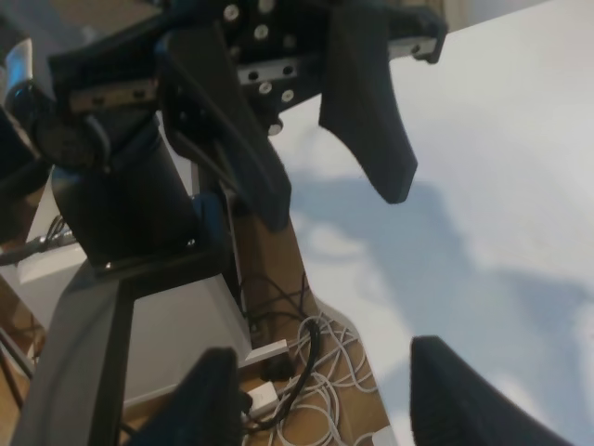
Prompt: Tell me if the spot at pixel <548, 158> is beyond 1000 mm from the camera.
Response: no

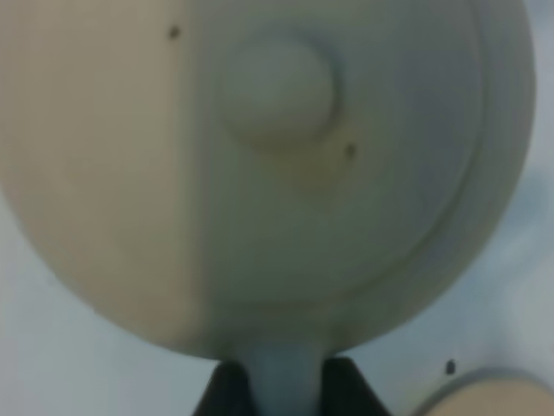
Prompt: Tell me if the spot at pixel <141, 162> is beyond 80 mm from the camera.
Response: yes

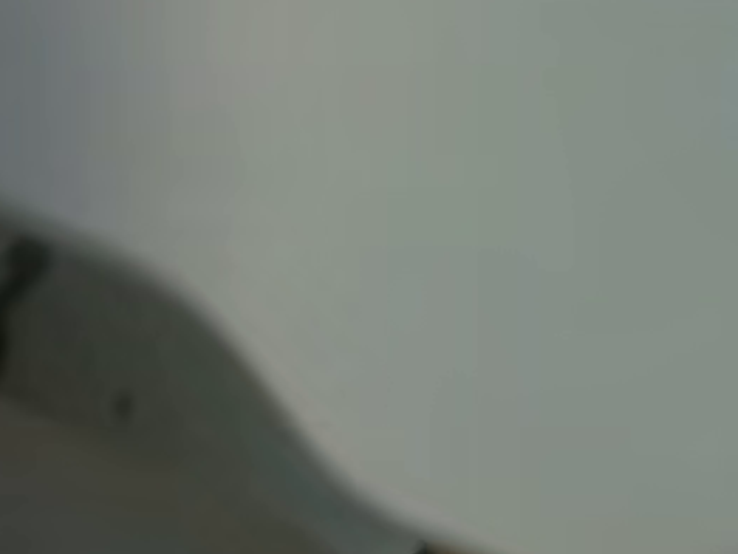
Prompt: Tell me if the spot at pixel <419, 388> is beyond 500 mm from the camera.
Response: no

